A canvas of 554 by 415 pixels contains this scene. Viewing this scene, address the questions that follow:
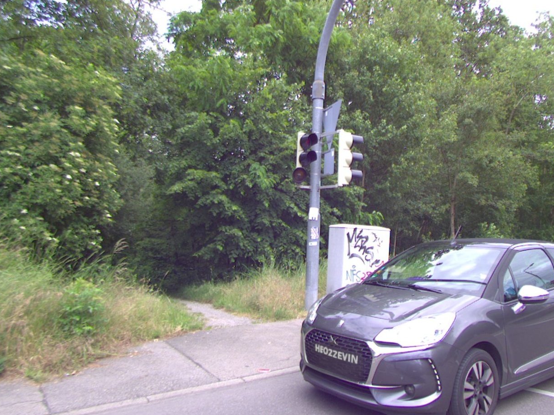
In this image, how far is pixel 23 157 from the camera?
24.3ft

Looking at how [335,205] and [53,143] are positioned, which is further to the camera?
[335,205]

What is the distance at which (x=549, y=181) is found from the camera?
25297 mm

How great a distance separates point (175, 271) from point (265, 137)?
10682 mm

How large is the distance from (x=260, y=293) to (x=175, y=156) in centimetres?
507

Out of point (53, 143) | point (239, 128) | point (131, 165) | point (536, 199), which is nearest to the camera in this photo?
point (53, 143)

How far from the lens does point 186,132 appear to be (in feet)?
36.8

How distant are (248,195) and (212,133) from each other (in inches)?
81.8

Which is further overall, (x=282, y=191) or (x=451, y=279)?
(x=282, y=191)

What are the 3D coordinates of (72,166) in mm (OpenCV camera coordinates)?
(-3459, -672, 7740)

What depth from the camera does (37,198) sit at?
23.3 ft

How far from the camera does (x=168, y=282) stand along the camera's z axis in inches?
754

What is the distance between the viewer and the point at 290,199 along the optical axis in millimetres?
11620

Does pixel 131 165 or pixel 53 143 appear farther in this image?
pixel 131 165

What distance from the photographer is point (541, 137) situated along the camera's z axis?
2302 cm

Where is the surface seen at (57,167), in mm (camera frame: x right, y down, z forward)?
(-3573, -617, 7448)

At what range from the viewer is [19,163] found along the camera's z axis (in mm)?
7411

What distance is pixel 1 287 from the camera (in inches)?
195

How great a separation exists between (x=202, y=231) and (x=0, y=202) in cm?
608

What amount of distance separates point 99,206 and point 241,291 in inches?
128

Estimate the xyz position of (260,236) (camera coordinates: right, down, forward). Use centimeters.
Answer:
(-43, 73, 1177)

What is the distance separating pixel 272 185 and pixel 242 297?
462cm

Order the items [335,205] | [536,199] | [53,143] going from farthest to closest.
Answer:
1. [536,199]
2. [335,205]
3. [53,143]
